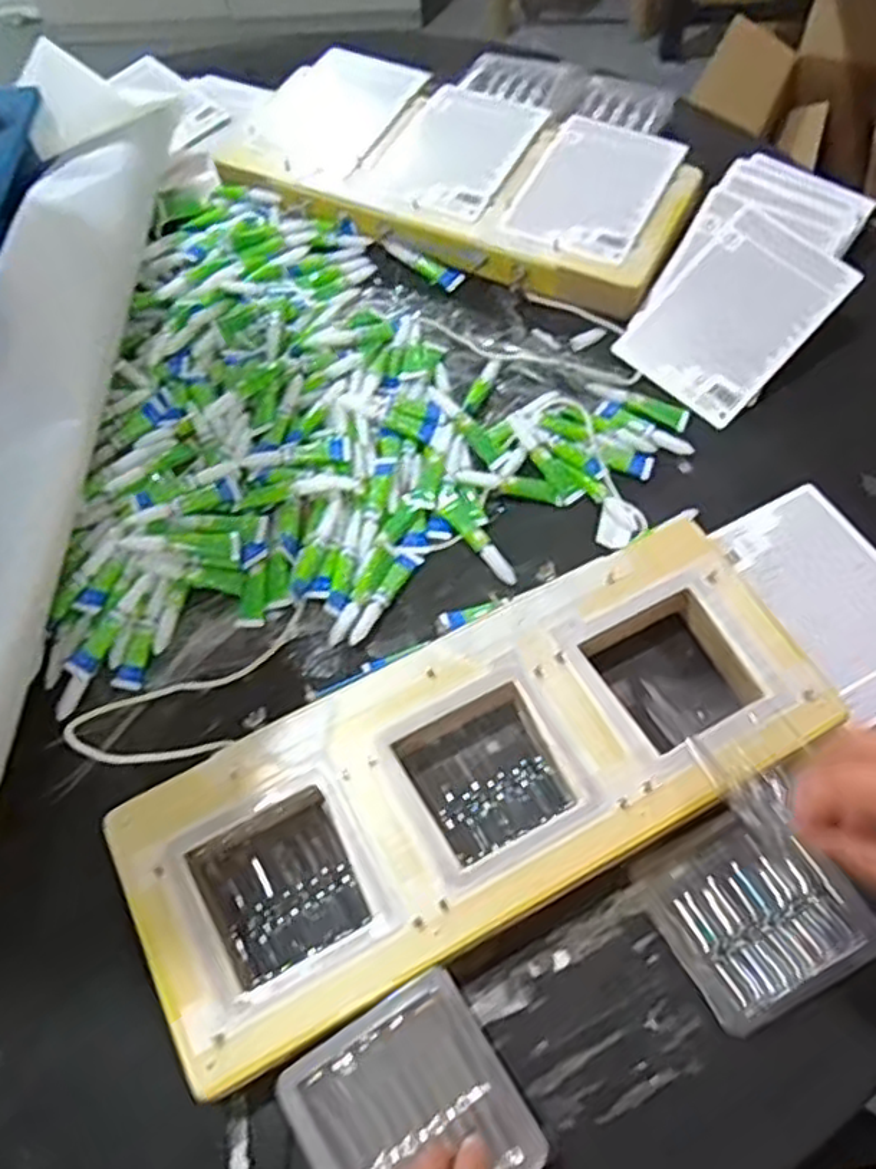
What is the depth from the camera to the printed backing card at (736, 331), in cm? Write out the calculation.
Opposite edges: (805, 239), (665, 392)
Real span parallel to the image plane: about 16.9 cm
Span in the image = sqrt((805 - 665)^2 + (392 - 239)^2) = 207 px
Focal length: about 850 px
Distance from the camera = focal length * real span / span in the image = 850 * 16.9 / 207 = 69.4 cm
